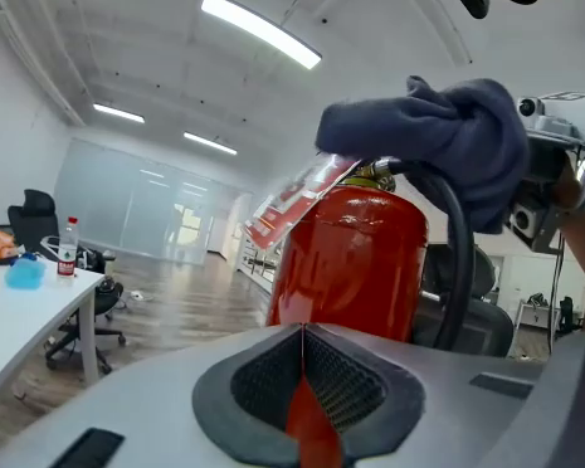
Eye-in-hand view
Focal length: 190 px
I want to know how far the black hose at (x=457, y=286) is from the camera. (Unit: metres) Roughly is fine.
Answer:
About 0.1 m
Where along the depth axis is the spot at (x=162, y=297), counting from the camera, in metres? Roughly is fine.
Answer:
About 2.3 m
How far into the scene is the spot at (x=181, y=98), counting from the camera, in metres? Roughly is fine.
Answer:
About 3.4 m
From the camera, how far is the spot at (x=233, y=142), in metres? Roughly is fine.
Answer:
About 4.8 m
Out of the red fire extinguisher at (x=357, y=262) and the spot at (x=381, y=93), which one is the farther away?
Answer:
The spot at (x=381, y=93)
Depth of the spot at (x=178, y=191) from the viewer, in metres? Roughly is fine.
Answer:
About 4.4 m
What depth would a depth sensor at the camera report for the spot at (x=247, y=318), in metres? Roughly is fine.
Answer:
About 2.4 m
